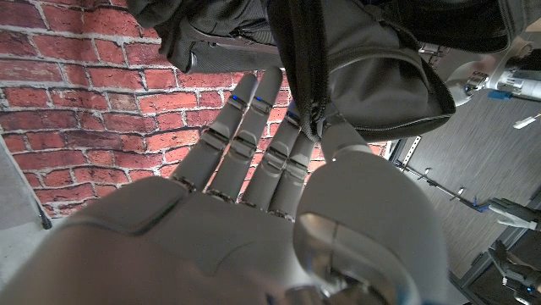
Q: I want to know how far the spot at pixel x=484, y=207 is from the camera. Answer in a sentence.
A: The z-distance from the camera to the spot at pixel x=484, y=207 is 149.1cm.
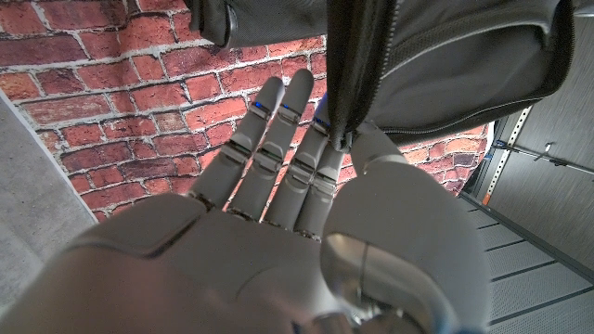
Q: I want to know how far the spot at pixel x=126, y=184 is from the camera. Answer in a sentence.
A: The z-distance from the camera to the spot at pixel x=126, y=184 is 72.3cm.
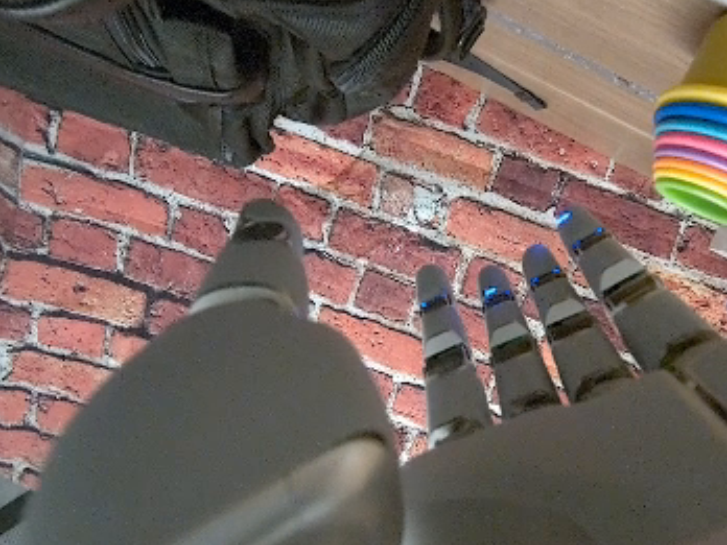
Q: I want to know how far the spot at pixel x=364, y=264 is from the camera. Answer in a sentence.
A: The z-distance from the camera to the spot at pixel x=364, y=264 is 70.0cm.
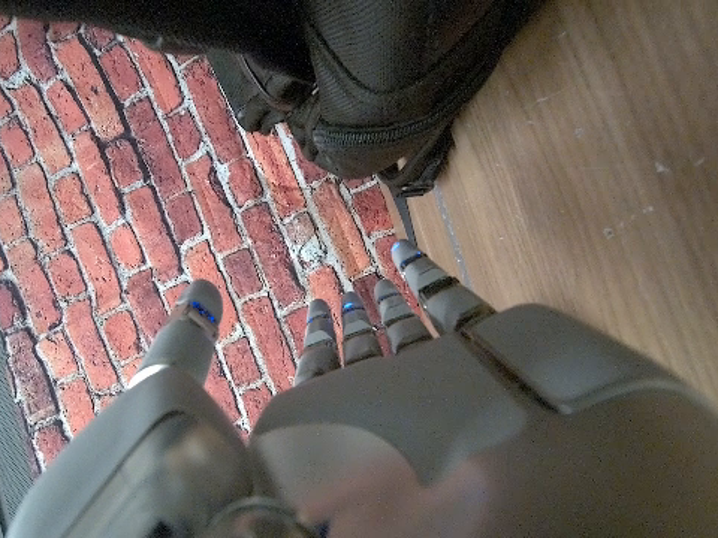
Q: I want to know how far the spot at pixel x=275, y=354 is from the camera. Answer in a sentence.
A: The z-distance from the camera to the spot at pixel x=275, y=354 is 62.1cm.
